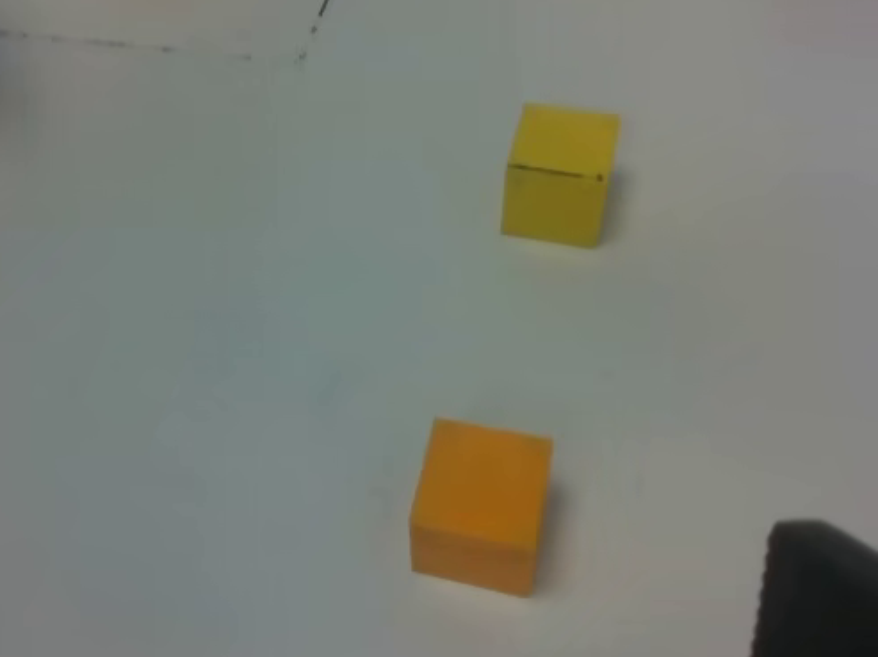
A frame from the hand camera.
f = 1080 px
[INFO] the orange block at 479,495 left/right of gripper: right
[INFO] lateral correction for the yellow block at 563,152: right
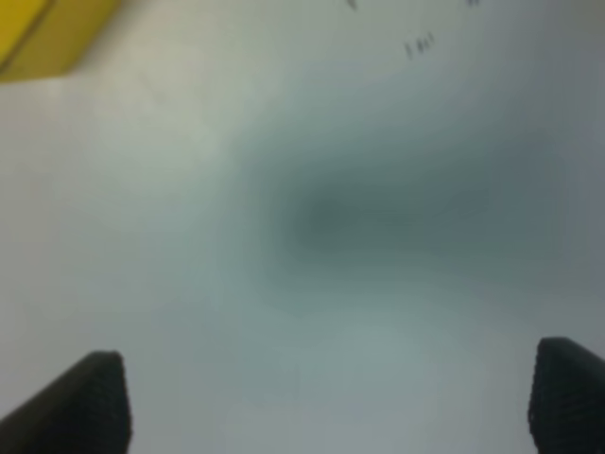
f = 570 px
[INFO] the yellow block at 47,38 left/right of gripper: left
